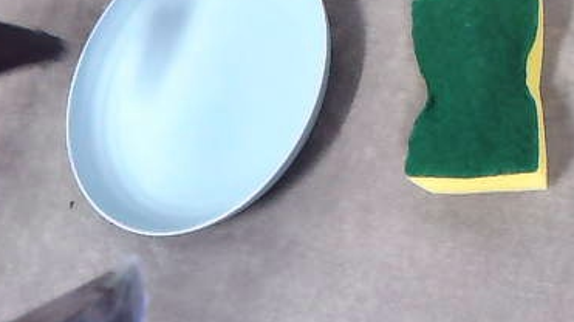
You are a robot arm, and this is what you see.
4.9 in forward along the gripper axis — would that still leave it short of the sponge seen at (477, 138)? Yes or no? Yes.
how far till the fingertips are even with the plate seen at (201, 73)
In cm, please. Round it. Roughly 33 cm.
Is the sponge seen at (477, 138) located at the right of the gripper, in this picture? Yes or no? Yes.
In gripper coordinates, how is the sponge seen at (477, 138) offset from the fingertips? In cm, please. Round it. Right: 4 cm; down: 4 cm; forward: 20 cm.
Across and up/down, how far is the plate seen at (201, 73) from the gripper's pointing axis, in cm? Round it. Left: 12 cm; down: 5 cm.
